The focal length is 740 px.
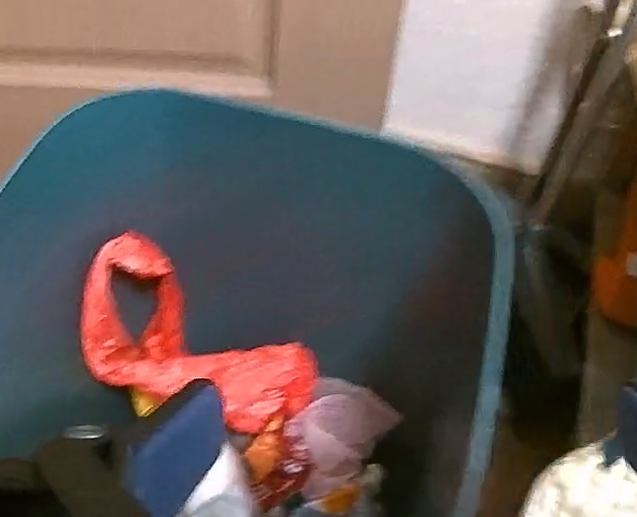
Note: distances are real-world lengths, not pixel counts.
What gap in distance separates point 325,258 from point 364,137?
0.09 meters

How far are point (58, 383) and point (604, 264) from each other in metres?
0.55

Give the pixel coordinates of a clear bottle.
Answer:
(220, 504)

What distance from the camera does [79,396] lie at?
420 mm

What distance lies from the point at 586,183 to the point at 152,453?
0.79 metres

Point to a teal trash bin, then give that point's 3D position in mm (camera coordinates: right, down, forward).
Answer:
(254,197), at (-34, -32, 392)

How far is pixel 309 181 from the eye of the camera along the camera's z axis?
0.37 meters

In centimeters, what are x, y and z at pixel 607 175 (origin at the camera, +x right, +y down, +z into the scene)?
(33.3, -9.4, 80.2)

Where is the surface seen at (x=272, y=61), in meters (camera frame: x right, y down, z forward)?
(-0.049, -0.197, 0.724)

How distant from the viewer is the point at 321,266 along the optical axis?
0.41 metres

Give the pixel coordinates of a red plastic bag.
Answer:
(234,376)

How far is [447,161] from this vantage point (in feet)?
1.08

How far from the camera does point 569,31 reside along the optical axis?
73.3 centimetres

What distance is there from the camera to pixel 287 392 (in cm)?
45.3

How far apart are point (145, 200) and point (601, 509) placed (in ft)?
1.00

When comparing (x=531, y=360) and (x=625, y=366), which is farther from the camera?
(x=531, y=360)

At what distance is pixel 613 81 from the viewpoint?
628 millimetres

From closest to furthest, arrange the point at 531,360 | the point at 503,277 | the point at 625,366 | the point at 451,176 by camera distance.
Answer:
the point at 503,277
the point at 451,176
the point at 625,366
the point at 531,360

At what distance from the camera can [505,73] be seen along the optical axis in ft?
2.62

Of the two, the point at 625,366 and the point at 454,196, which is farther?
the point at 625,366
